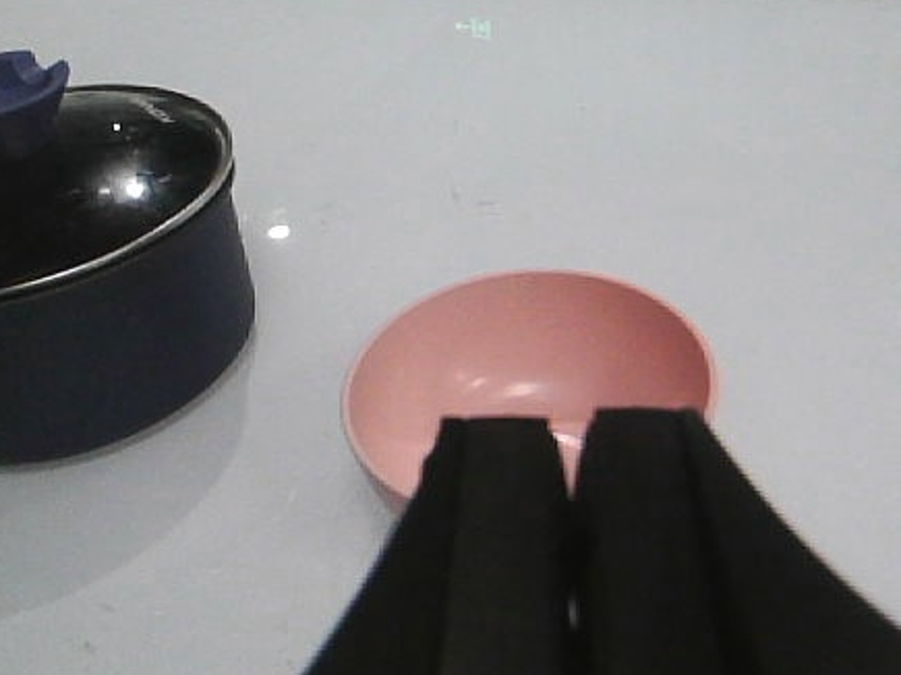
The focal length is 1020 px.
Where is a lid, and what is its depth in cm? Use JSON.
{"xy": [131, 162], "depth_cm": 43.9}
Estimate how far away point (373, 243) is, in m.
0.56
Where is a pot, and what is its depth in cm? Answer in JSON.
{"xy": [71, 292], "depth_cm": 38.3}
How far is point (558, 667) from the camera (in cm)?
7.3
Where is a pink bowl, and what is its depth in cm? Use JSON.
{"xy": [556, 344], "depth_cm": 42.5}
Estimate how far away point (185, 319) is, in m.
0.43
